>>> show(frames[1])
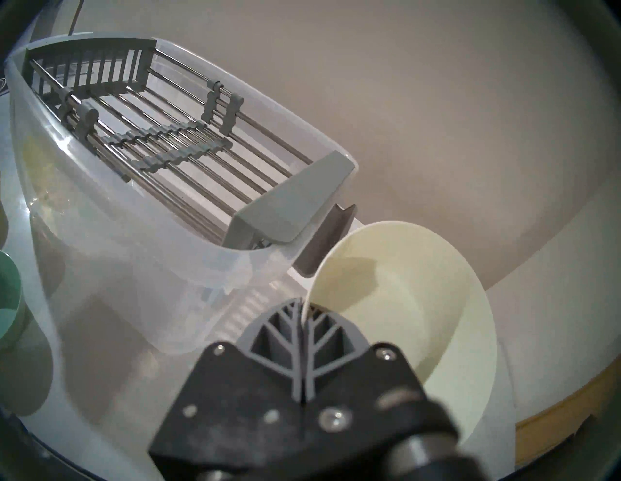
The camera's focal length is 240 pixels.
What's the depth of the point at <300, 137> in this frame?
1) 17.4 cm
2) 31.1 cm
2
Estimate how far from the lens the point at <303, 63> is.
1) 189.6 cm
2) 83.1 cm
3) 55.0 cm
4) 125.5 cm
2
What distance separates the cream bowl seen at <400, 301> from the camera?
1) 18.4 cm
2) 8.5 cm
1
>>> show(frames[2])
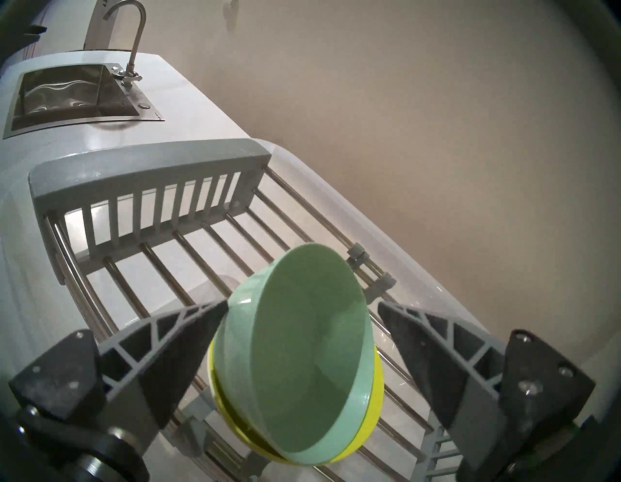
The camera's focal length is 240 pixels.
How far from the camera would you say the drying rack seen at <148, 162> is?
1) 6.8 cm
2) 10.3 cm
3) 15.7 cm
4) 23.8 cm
3
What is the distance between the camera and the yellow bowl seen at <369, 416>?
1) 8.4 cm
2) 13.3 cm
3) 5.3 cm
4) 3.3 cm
2
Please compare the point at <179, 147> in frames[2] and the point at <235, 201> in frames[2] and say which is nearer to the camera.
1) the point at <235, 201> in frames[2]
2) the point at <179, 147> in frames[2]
2
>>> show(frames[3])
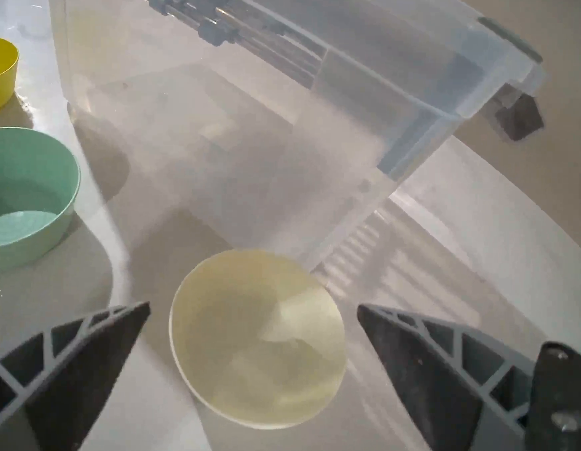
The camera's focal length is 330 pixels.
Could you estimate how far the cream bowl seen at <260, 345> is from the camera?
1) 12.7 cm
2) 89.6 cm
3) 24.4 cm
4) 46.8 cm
3
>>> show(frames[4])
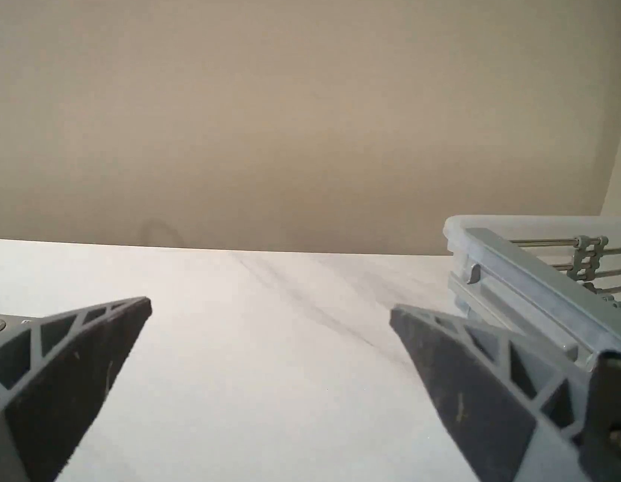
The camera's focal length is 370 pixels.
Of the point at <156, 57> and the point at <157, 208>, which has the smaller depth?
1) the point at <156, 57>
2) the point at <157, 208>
1
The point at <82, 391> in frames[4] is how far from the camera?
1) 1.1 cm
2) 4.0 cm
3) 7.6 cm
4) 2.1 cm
3
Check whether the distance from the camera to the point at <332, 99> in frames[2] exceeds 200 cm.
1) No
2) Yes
1
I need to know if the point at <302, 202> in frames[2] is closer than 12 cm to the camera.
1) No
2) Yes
1
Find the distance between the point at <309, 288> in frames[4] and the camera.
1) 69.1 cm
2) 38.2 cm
1
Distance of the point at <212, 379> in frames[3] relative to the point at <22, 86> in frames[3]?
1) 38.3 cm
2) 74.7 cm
1
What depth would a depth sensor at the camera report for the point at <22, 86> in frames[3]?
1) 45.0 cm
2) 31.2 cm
2
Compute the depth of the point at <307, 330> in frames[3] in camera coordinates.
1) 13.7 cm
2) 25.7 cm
2
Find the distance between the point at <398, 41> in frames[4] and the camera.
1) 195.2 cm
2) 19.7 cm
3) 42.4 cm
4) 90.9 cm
4
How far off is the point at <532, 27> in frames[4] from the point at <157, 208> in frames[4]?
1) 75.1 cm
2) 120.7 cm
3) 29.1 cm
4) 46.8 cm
2
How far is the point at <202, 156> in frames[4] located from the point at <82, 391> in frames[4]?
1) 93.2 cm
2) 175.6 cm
1
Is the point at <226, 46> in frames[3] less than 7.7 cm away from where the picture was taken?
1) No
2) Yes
1
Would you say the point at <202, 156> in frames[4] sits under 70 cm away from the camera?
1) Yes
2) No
2
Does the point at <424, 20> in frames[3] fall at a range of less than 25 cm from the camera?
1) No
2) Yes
2
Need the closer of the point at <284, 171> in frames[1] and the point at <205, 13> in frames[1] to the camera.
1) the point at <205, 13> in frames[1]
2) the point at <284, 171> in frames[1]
2
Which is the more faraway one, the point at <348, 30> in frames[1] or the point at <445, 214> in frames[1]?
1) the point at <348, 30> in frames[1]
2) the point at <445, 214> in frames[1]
2
